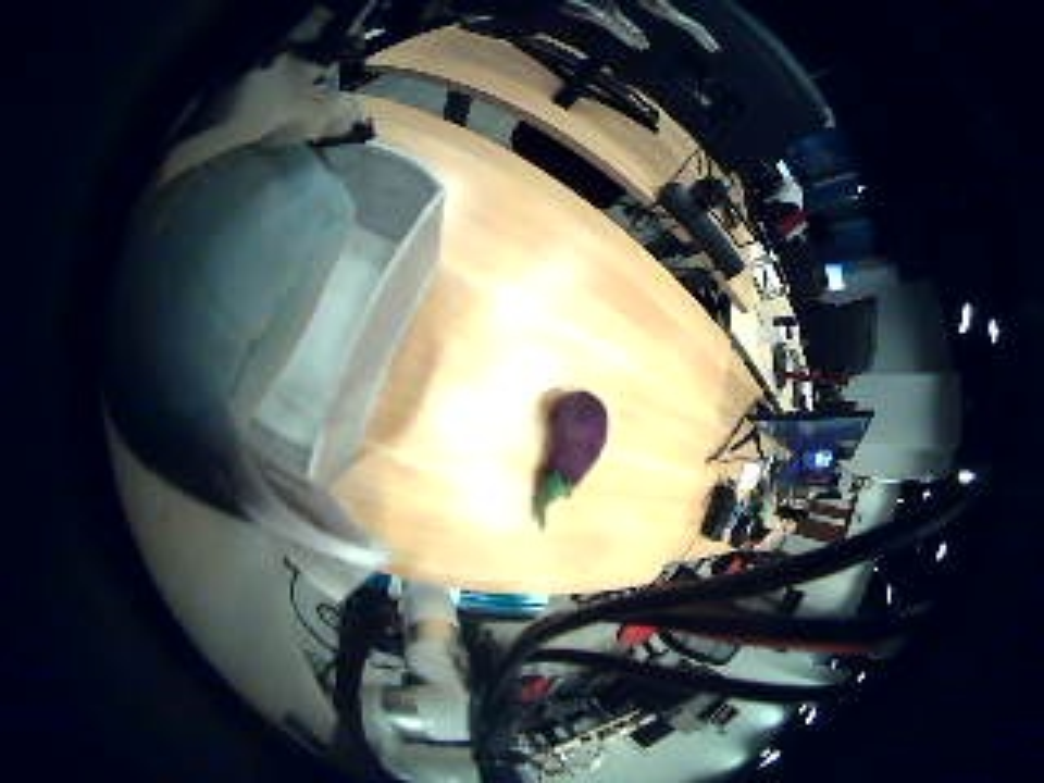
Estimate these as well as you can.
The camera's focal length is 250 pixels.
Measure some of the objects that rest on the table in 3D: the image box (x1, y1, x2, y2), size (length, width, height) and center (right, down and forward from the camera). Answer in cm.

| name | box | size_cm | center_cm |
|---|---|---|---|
| purple eggplant | [535, 392, 607, 525] | [20.9, 7.4, 7.3] | [6.3, 10.5, 36.4] |

